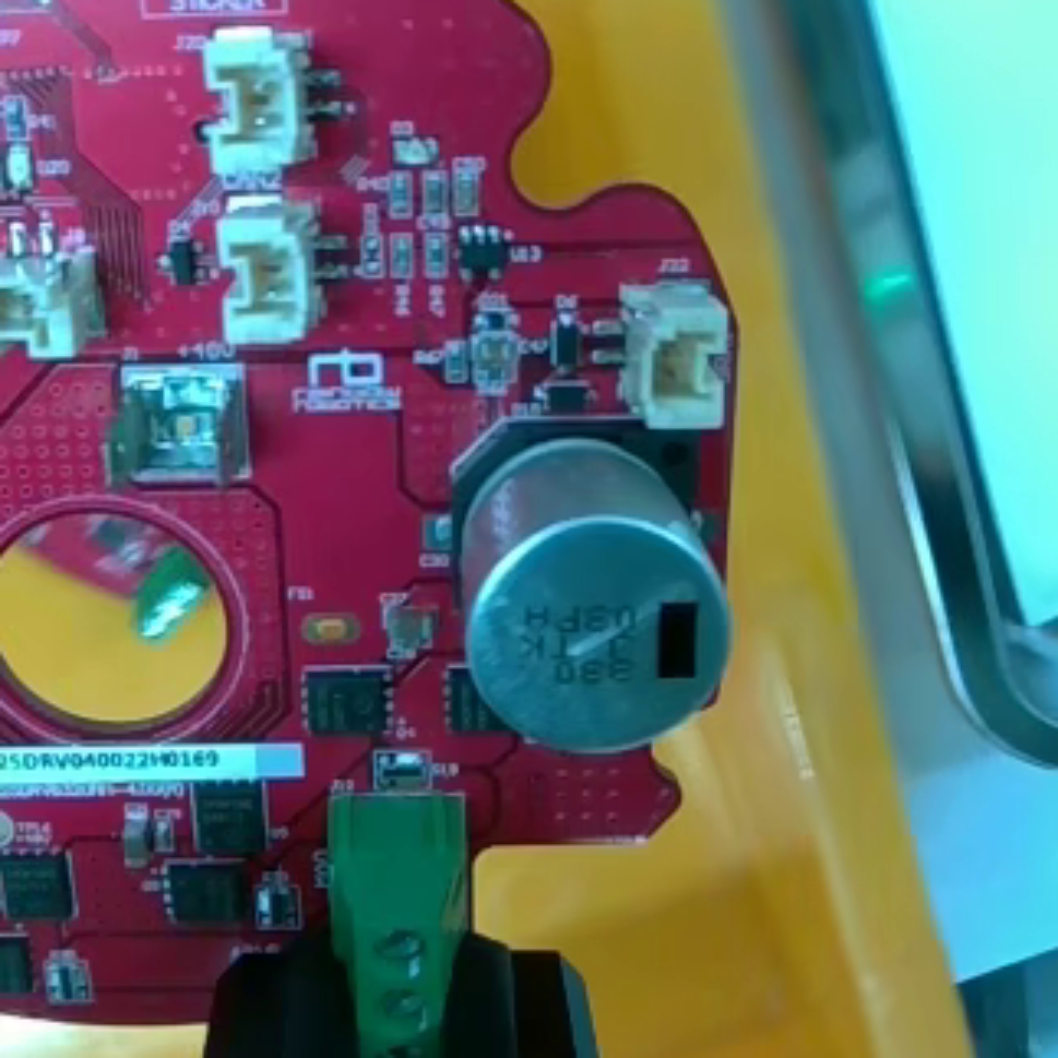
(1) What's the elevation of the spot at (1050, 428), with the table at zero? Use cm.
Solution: 0.0 cm
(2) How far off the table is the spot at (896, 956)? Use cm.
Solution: 6.4 cm
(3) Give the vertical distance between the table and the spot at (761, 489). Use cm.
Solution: 6.5 cm
